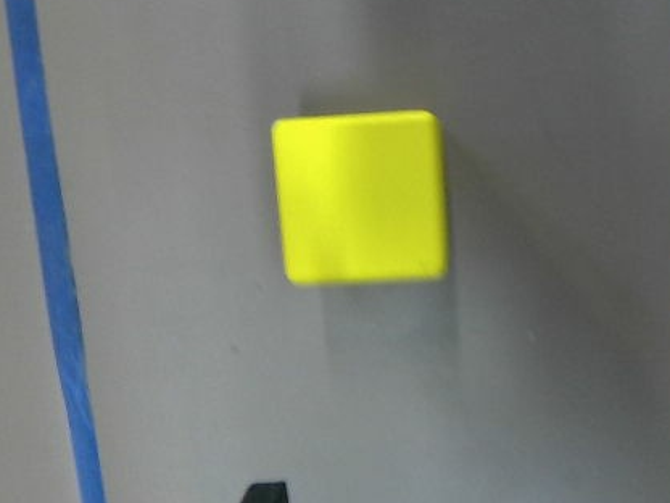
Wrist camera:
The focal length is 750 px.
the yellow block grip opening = 2.0 in
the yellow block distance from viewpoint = 8.9 in
